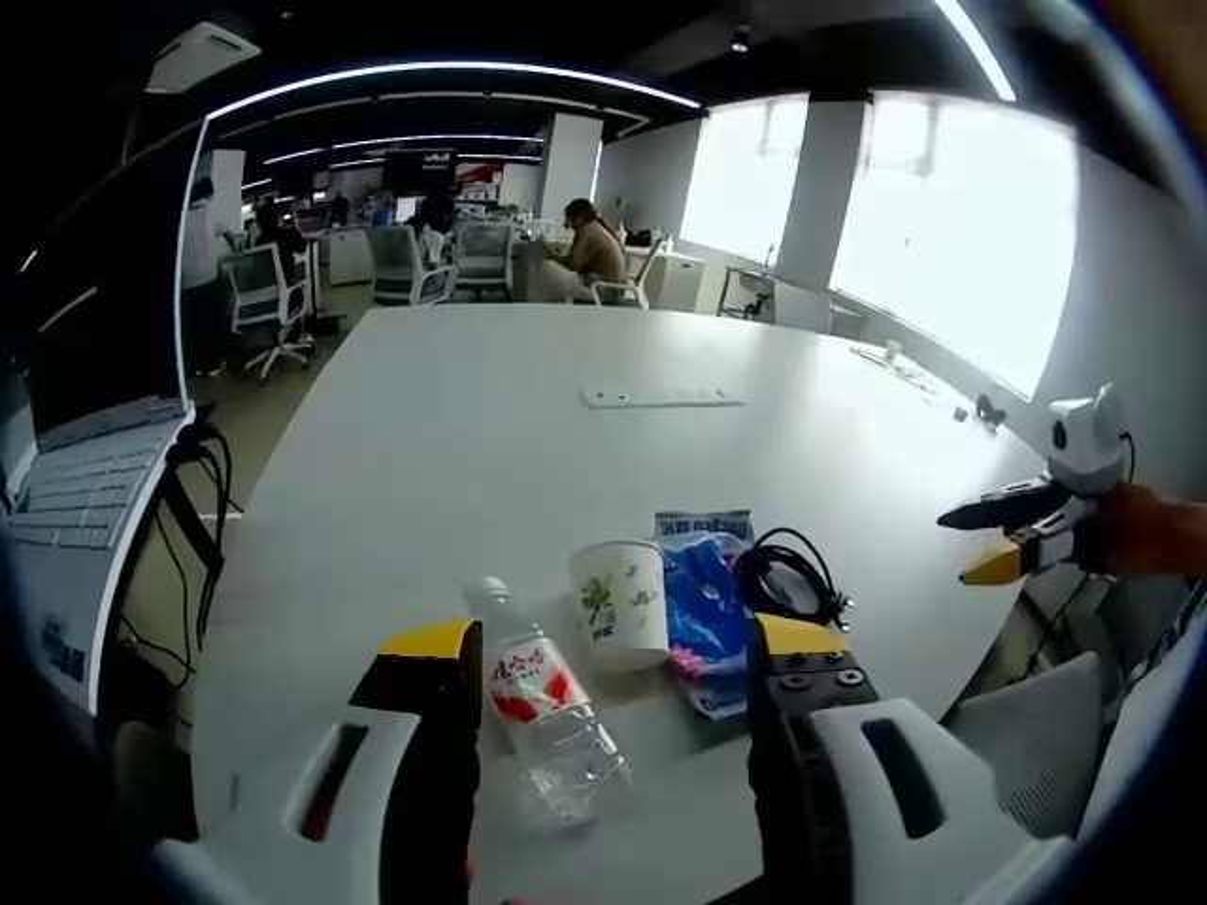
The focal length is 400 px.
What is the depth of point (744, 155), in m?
3.13
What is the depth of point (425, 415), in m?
0.49
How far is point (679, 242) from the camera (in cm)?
421.7
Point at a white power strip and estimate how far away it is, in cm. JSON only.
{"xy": [596, 396], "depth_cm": 60.2}
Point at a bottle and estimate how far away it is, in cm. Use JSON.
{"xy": [576, 768], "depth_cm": 15.4}
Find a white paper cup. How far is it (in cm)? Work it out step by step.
Pixel: (617, 574)
Opposite edges: (578, 609), (665, 603)
Size in pixels = sqrt((665 - 578)^2 + (609 - 603)^2) = 87 px
Actual size ≈ 5.8 cm
Distance = focal length * actual size / size in pixels = 400 * 5.8 / 87 = 26.7 cm
